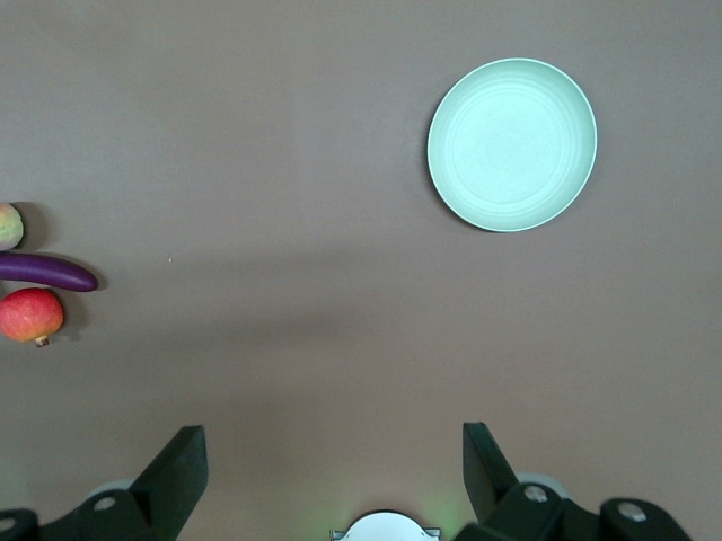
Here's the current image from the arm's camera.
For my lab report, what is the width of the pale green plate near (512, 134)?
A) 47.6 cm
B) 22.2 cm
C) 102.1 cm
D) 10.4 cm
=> B)
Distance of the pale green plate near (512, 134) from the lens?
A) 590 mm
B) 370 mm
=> A)
